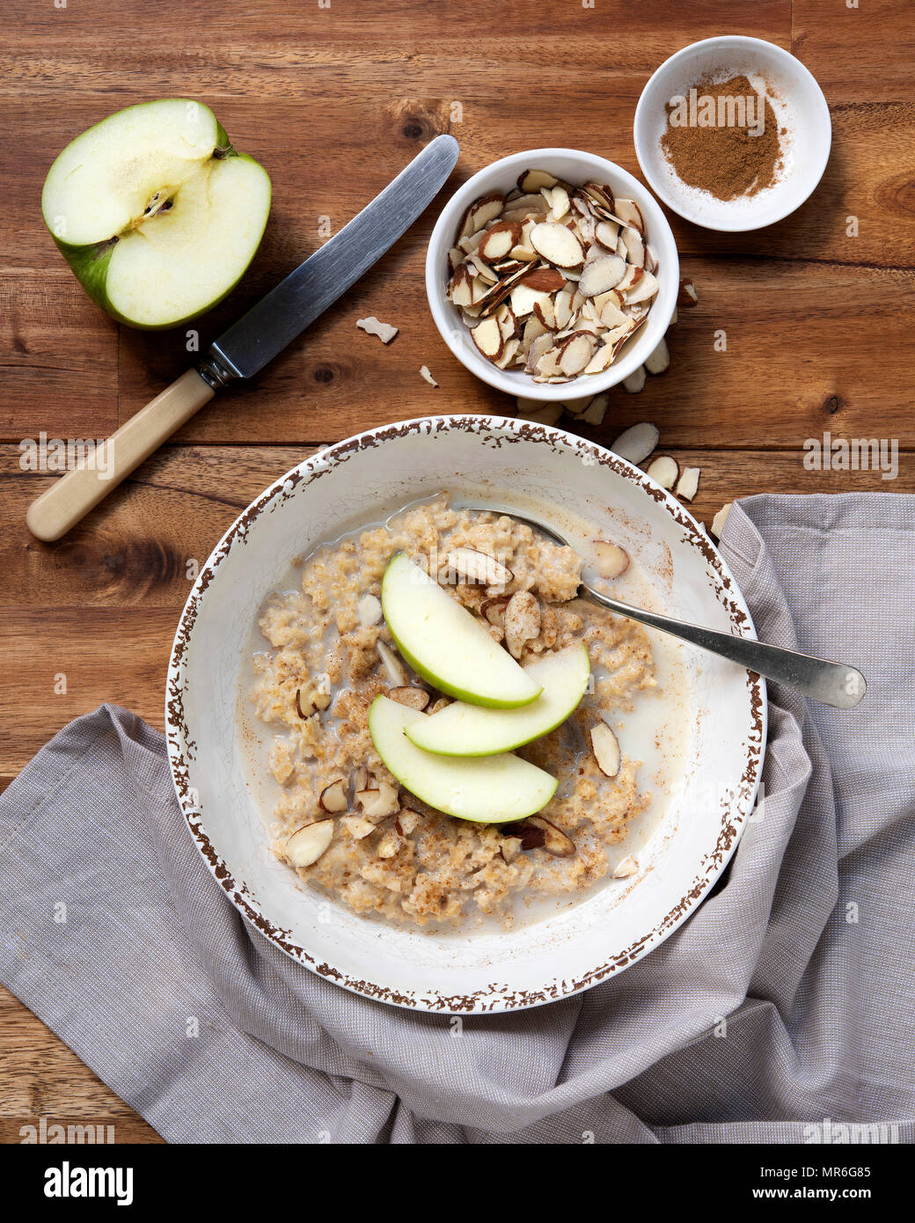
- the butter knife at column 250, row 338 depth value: 47.9 cm.
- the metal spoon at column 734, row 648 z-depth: 45.8 cm.
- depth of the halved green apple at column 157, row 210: 45.6 cm.
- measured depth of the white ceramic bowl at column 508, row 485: 48.7 cm.
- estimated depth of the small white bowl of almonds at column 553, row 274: 47.4 cm.
